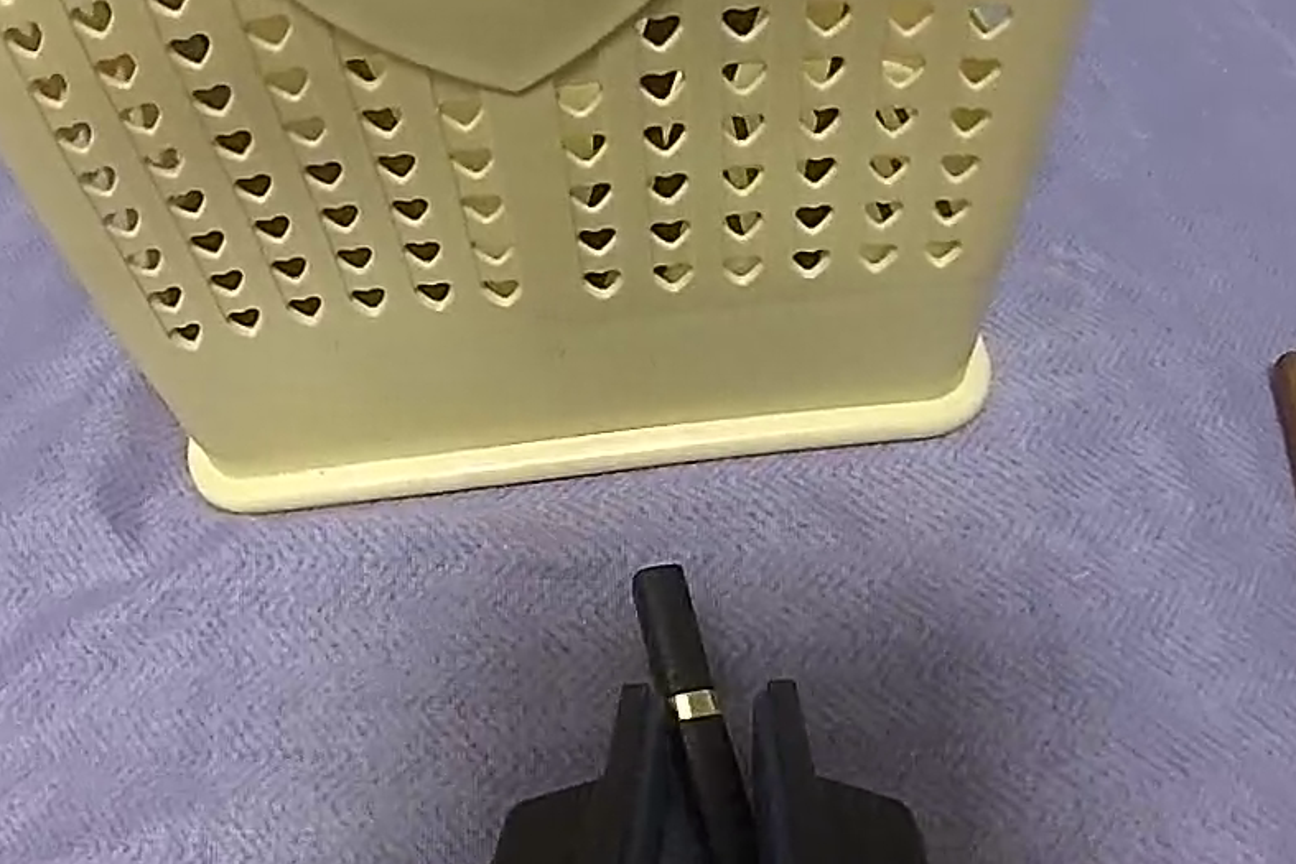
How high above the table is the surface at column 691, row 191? Its height is 50 mm.
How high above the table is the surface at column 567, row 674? It's 0 mm up.
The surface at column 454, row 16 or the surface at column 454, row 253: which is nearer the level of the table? The surface at column 454, row 253 is lower.
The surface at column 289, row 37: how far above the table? Its height is 78 mm.
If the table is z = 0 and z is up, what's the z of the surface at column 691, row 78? It's 66 mm up.
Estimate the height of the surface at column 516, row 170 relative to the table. Its height is 56 mm.
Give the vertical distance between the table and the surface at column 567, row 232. Its height is 46 mm.
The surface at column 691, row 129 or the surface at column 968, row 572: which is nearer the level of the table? It's the surface at column 968, row 572.
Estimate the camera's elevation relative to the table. It's 125 mm up.
